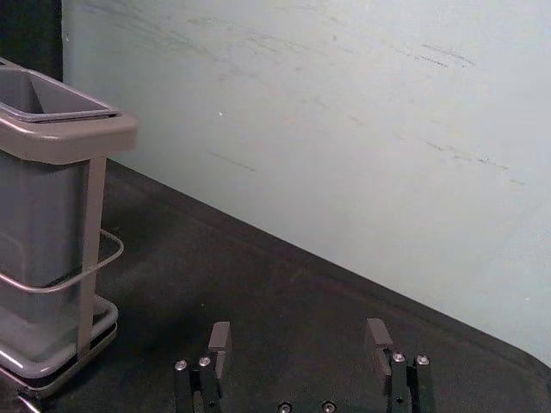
The spot at pixel column 129, row 237 has a depth from the camera of 0.35 meters.
distance from the spot at pixel column 441, row 369 to the spot at pixel column 129, row 237 is roughly 0.34 meters
The z-distance from the camera to the spot at pixel column 528, row 23 is 0.51 meters.
